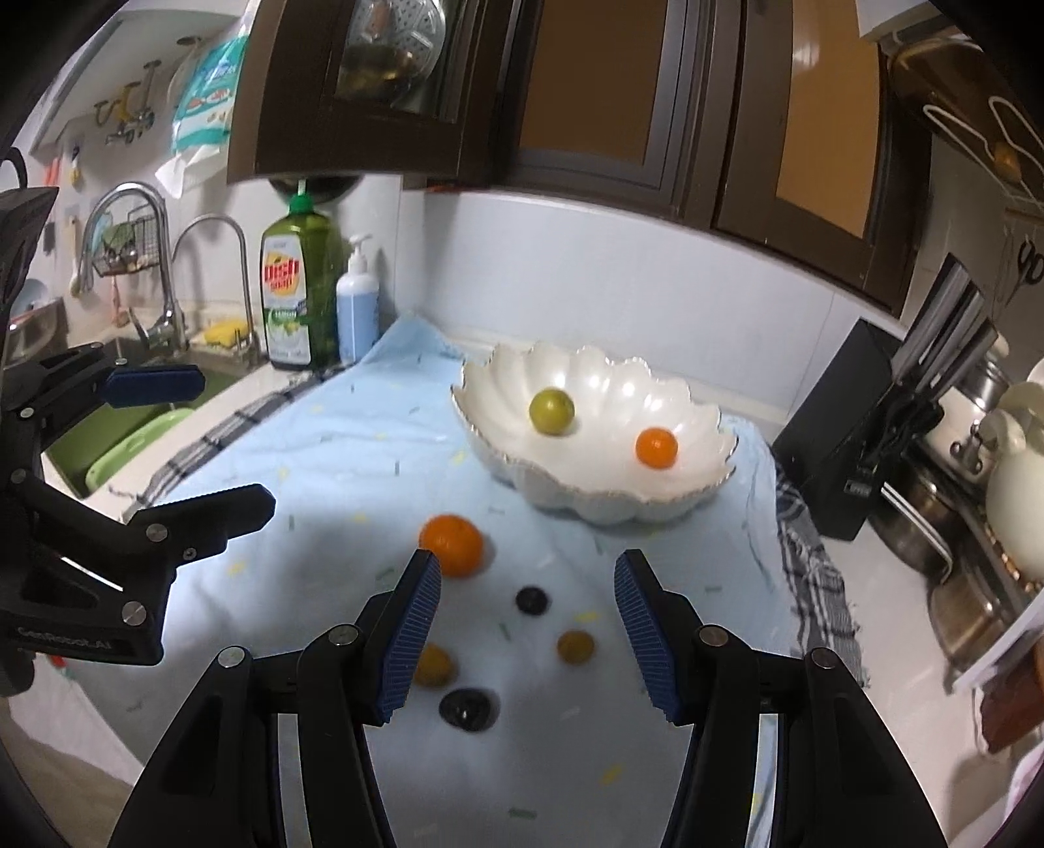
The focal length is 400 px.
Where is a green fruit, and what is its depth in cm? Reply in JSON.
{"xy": [552, 411], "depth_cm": 40.7}
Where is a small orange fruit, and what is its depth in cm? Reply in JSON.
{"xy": [656, 447], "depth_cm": 39.4}
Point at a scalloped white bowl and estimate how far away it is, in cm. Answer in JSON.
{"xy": [614, 503], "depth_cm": 27.6}
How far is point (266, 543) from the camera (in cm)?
25.7
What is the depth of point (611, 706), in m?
0.203
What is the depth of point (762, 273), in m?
0.401
